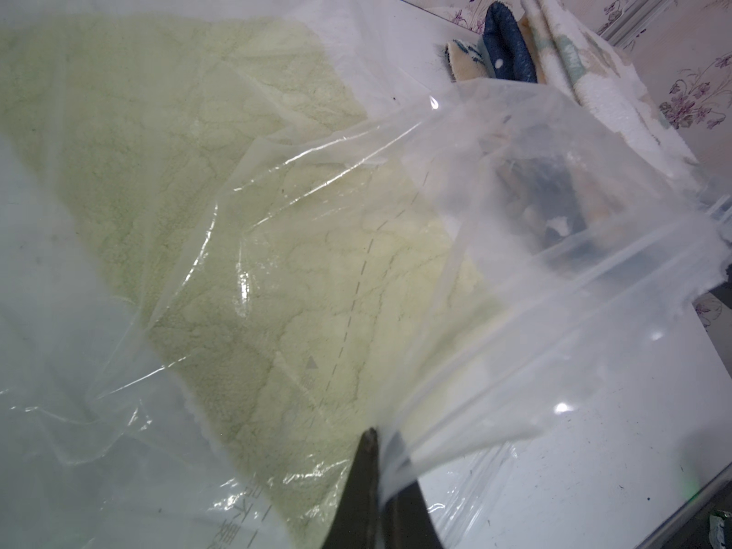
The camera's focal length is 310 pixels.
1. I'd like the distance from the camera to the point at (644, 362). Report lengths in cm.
38.7 cm or so.
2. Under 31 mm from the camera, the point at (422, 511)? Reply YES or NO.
NO.
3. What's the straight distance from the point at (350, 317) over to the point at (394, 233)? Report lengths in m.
That's roughly 0.082 m.
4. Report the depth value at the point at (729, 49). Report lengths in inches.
19.8 in, roughly.
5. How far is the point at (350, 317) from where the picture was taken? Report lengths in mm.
Somewhere near 241 mm.
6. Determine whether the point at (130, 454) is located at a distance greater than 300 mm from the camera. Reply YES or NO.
NO.
